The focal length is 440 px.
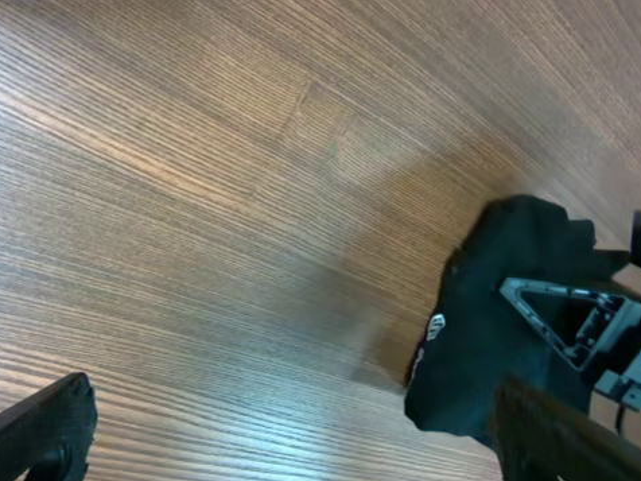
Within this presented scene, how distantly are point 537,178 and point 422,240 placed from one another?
0.407 feet

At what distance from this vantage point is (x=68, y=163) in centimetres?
22.4

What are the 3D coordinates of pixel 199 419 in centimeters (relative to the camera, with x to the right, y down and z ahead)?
(-8.6, 12.8, 30.7)

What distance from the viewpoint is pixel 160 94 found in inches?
9.24

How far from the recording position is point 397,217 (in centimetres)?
33.0

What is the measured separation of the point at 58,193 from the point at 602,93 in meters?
0.426

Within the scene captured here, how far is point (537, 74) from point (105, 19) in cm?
30.8

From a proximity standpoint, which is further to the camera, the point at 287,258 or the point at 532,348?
the point at 532,348

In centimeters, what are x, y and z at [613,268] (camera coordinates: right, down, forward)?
(22.5, 2.2, 34.7)

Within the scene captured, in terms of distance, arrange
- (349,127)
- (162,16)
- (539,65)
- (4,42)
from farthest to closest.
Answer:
(539,65) → (349,127) → (162,16) → (4,42)

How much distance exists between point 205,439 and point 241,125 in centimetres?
22.4

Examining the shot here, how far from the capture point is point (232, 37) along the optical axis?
0.242 metres

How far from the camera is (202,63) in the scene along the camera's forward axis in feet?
0.786

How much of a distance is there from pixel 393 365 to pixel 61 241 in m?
0.270

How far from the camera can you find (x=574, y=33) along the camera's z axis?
35.1cm

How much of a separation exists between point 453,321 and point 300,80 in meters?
0.223

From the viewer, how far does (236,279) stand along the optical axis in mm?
287

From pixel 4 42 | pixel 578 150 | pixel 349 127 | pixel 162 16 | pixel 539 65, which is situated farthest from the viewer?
pixel 578 150

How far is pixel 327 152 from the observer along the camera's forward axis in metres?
0.289

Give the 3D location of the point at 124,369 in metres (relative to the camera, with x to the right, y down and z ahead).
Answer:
(-0.125, 0.083, 0.271)

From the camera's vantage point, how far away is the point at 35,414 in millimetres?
72

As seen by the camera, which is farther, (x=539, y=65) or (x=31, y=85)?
(x=539, y=65)

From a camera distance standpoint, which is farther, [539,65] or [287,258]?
[539,65]
